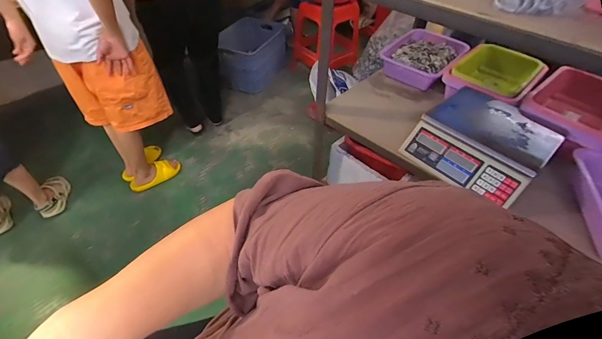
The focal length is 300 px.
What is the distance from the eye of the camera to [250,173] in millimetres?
1547

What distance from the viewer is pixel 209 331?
0.414 metres

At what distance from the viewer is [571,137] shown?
2.526ft

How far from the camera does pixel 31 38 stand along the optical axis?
0.956 m

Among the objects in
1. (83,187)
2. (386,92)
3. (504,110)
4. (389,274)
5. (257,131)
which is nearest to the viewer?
(389,274)

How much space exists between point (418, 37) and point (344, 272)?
48.10 inches

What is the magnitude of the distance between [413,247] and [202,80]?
1592mm

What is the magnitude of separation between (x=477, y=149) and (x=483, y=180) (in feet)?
0.249

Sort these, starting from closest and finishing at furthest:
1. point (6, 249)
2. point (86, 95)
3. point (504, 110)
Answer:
point (504, 110) → point (86, 95) → point (6, 249)

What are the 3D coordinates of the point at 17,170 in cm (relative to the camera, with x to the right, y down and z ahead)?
(-110.3, 0.5, 117.8)

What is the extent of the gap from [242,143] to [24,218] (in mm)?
1023

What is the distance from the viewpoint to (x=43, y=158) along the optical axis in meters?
1.635

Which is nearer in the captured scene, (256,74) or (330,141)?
(330,141)

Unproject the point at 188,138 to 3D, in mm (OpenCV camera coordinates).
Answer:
(-619, -172, 1670)

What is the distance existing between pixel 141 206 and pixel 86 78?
1.915 ft

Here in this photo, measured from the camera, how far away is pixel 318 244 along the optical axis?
193 millimetres

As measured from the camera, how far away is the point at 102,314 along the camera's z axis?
0.672 feet

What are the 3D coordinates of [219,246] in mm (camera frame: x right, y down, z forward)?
(-77, 72, 284)

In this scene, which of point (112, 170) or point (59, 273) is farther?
point (112, 170)

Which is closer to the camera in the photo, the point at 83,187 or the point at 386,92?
the point at 386,92

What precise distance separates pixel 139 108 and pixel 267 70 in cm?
89.6

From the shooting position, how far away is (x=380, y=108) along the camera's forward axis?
107.2cm

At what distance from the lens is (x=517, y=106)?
2.824 ft
